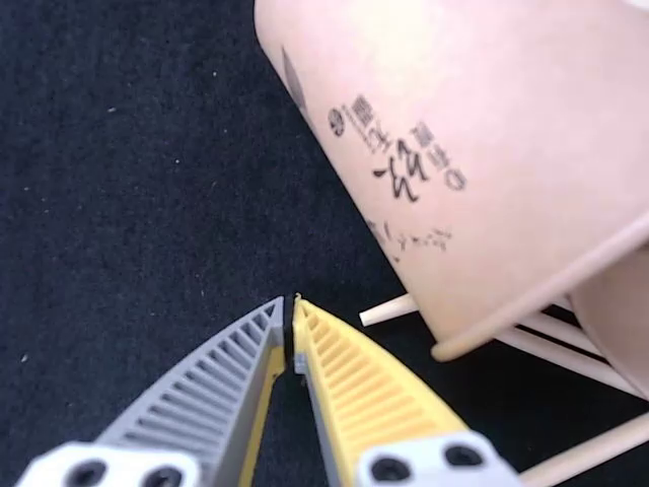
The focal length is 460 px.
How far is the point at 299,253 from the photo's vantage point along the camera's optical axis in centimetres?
13.1

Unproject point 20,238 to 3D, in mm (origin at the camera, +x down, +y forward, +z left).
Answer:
(0, 131, 83)

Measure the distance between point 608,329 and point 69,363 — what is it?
14.8cm

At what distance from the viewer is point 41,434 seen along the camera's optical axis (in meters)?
0.127

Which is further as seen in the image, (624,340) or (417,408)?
(624,340)

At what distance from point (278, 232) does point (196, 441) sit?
0.220ft

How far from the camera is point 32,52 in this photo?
13.5cm

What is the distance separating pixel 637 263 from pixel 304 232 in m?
0.093

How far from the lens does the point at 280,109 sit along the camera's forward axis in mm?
134

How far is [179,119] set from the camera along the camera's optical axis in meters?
0.133

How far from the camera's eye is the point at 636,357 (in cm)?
12.6

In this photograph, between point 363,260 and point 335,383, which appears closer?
point 335,383

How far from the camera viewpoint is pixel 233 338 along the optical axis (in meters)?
0.106

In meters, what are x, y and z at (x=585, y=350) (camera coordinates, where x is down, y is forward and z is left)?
(0.033, 0.134, -0.079)

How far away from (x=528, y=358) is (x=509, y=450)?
26 mm

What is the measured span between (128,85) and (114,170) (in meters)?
0.025

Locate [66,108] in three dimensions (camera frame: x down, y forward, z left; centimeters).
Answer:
(-3.7, 13.3, 7.1)

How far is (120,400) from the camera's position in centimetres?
12.8

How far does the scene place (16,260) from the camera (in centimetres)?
13.0
